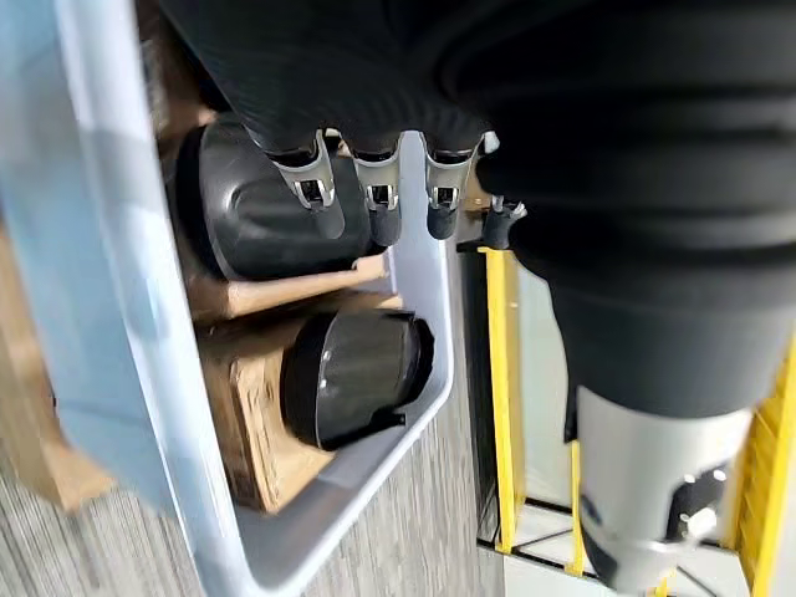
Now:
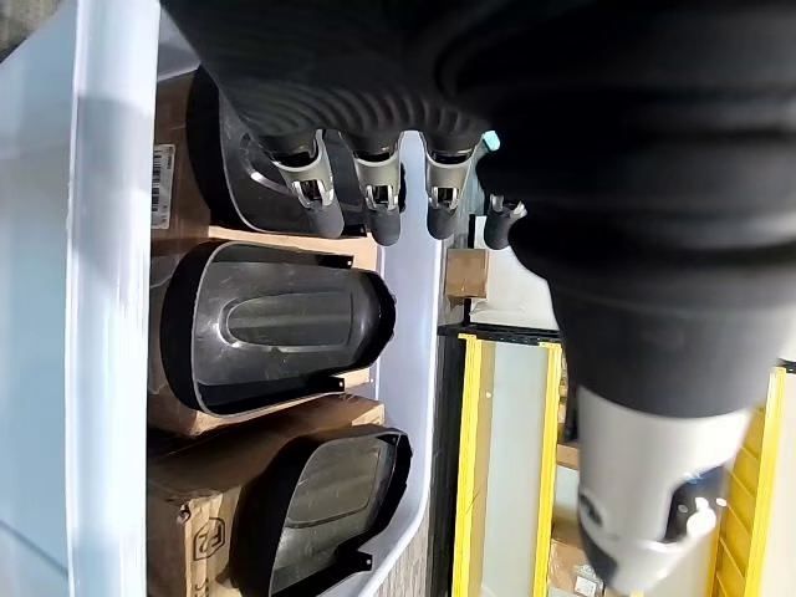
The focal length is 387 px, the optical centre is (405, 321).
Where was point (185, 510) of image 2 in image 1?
[235, 372]
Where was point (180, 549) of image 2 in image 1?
[238, 403]
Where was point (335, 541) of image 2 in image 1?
[371, 407]
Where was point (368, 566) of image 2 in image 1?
[402, 423]
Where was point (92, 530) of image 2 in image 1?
[155, 356]
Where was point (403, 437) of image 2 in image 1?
[424, 322]
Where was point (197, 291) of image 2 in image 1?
[201, 170]
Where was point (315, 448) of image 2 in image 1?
[337, 316]
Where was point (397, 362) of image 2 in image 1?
[410, 255]
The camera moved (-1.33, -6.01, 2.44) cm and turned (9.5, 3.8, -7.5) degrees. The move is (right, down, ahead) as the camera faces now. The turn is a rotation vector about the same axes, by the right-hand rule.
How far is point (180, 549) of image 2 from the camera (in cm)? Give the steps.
In image 1: (238, 403)
Lens distortion: small
With the camera's turn undone = (238, 403) rotated by (-9.5, -3.8, 7.5) degrees = (183, 450)
Parallax in y = 450 - 549 = -99 px
Pixels from centre = 450 - 321 = 129 px
Depth = (focal length * move down - pixels from centre * move ahead) / parallax = (387 * (-6.01) - 129 * 2.44) / (-99) = (-2325.87 - 314.76) / (-99) = -2640.63 / (-99) = 26.7 cm
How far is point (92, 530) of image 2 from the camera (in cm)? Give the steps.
In image 1: (155, 356)
Lens distortion: small
With the camera's turn undone = (155, 356) rotated by (-9.5, -3.8, 7.5) degrees = (104, 388)
Parallax in y = 388 - 530 = -142 px
Pixels from centre = 388 - 321 = 67 px
Depth = (focal length * move down - pixels from centre * move ahead) / parallax = (387 * (-6.01) - 67 * 2.44) / (-142) = (-2325.87 - 163.48) / (-142) = -2489.35 / (-142) = 17.5 cm
